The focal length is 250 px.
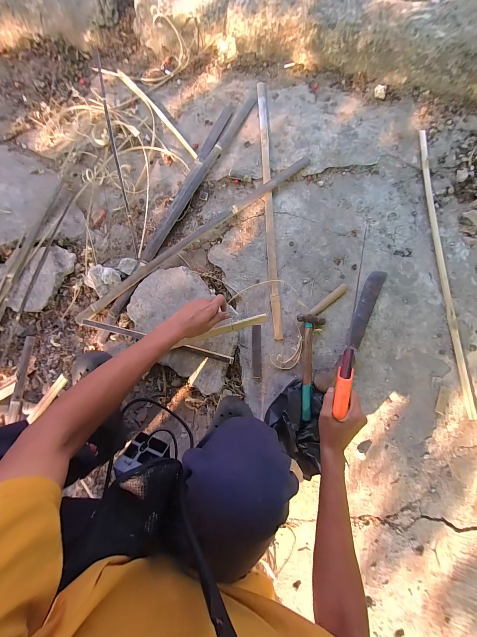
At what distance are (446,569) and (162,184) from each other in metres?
1.331

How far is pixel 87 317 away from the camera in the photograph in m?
0.710

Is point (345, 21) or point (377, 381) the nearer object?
point (377, 381)

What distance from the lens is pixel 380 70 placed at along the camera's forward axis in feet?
2.843

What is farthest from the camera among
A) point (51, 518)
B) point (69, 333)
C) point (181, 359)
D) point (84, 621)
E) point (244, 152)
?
point (244, 152)

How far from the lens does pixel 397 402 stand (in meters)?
0.689

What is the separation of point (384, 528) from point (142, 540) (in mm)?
636

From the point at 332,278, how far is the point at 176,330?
500 millimetres

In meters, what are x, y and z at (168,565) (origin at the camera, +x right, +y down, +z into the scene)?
(-0.095, 0.335, 0.338)

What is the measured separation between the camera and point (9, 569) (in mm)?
193

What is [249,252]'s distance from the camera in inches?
30.34

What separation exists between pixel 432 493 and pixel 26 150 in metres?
1.640

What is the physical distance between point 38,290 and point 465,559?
1344 millimetres

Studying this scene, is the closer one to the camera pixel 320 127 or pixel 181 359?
pixel 181 359

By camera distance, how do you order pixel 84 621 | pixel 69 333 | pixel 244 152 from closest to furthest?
pixel 84 621 → pixel 69 333 → pixel 244 152

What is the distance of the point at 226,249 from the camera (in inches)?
30.33

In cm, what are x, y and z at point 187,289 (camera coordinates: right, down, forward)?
(-14.2, -8.2, 69.7)

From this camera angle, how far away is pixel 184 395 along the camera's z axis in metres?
0.717

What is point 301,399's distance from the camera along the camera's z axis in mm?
660

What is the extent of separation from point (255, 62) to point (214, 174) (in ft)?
1.520

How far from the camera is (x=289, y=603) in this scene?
626 mm

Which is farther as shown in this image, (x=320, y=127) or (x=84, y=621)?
(x=320, y=127)

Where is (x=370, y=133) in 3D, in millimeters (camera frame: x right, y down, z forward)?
(450, -634, 851)
